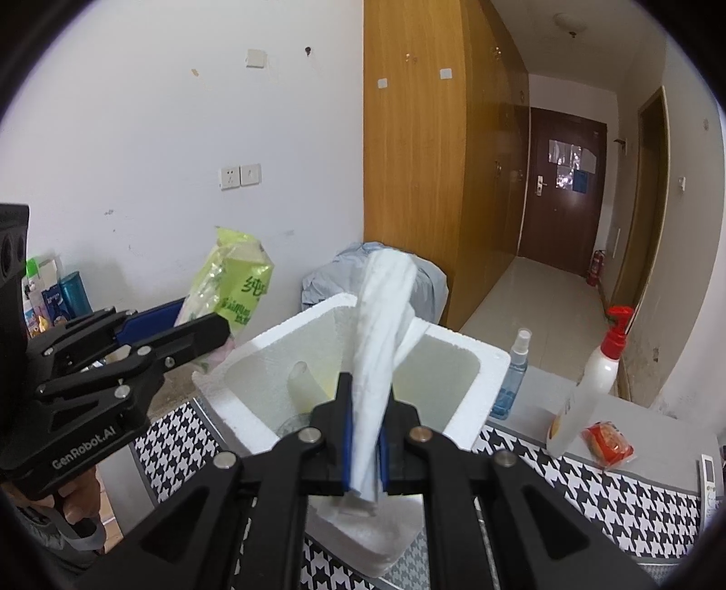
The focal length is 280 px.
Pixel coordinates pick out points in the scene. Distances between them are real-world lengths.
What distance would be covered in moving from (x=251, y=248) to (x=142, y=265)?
925 millimetres

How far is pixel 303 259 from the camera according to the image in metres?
1.33

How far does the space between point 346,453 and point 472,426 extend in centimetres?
9.7

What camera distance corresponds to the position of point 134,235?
2.192 feet

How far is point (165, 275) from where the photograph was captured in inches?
32.05

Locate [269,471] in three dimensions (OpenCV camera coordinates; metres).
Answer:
(-0.025, 0.042, 0.061)

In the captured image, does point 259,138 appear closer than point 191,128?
No

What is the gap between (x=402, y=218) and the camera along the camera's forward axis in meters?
1.42

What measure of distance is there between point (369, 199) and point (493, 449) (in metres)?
1.46

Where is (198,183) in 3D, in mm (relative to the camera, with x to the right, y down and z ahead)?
(-592, -450, 796)

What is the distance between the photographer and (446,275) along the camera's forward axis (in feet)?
4.58

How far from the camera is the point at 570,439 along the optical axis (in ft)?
0.76

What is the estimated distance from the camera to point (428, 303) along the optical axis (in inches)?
51.02

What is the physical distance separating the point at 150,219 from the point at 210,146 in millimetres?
339

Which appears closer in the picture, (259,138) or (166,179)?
(166,179)

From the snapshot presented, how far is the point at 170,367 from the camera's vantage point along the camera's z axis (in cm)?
10.1

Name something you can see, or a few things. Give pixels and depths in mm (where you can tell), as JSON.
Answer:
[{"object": "remote", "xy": [710, 481]}, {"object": "open foam box", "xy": [472, 400], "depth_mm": 157}, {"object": "white cloth", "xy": [381, 327], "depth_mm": 110}, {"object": "orange wrapped snack", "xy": [608, 443]}, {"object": "blue spray bottle", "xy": [512, 371]}, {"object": "pack", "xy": [236, 285], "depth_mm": 135}]

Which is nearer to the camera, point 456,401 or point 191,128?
point 456,401
